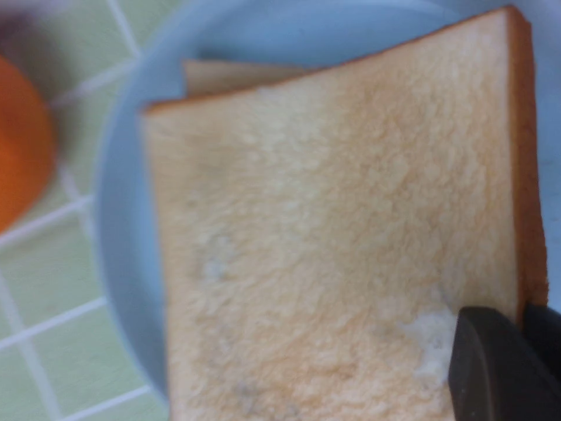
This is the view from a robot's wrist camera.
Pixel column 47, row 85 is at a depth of 9.1 in.
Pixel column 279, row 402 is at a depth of 5.8 in.
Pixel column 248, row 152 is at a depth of 5.9 in.
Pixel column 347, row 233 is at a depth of 5.5 in.
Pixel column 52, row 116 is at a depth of 9.1 in.
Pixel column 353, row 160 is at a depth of 5.5 in.
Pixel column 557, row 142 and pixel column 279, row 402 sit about 5.1 in from each other.
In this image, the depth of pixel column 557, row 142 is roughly 7.2 in.
